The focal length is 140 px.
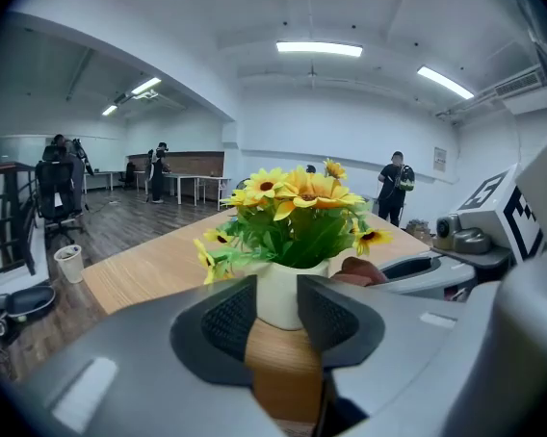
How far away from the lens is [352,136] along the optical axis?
8.374ft

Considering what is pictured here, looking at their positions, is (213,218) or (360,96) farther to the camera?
(360,96)

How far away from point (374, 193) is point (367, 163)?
0.712m

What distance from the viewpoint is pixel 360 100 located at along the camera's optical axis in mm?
2235

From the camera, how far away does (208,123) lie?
3.167 m

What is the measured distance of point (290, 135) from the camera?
2.856 metres

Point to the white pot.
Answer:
(278, 294)

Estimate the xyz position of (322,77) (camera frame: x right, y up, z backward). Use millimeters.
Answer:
(953, 2754, -2014)

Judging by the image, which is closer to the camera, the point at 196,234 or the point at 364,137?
the point at 196,234

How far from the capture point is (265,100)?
269.5cm

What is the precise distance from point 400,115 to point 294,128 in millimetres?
2477

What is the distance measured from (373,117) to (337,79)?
1.115 m

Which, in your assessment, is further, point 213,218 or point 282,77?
point 282,77

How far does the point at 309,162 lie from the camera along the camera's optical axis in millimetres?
3009

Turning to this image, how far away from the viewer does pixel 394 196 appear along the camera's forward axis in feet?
6.498

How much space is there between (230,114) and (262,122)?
73.6 cm

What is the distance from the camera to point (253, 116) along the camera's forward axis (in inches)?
113.28

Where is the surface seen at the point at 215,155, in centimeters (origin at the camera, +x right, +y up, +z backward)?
(-151.9, 161.2, -340.6)
